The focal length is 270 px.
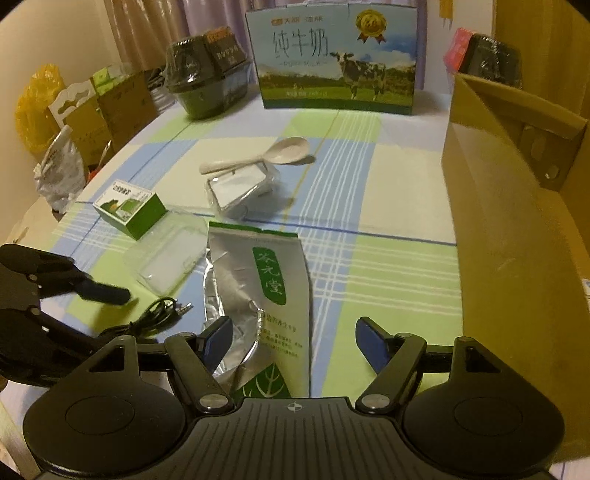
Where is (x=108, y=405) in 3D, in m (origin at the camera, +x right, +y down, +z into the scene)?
(-0.043, 0.035, 0.046)

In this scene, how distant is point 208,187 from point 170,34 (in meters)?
1.50

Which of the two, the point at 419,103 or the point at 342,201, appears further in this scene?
the point at 419,103

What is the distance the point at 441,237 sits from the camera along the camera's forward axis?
0.24 meters

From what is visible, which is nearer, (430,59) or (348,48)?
(348,48)

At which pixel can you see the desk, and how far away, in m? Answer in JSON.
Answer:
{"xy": [387, 192], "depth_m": 0.288}

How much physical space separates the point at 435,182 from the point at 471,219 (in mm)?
118

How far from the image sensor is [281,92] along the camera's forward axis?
0.43 metres

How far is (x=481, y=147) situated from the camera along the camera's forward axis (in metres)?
0.16

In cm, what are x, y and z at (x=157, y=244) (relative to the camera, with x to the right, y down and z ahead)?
(-15.2, -1.2, 28.4)

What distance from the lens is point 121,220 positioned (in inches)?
10.98

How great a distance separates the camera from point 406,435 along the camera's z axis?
4.5 cm

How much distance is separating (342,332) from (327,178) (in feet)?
0.61

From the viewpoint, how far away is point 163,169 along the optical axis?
1.266 ft

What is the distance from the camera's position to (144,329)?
213 millimetres

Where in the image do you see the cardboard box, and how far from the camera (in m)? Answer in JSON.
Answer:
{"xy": [516, 207], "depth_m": 0.111}

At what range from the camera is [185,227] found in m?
0.30

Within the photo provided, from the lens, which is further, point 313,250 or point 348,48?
point 348,48

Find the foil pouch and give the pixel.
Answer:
[258, 292]

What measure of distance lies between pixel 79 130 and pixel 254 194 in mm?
1169
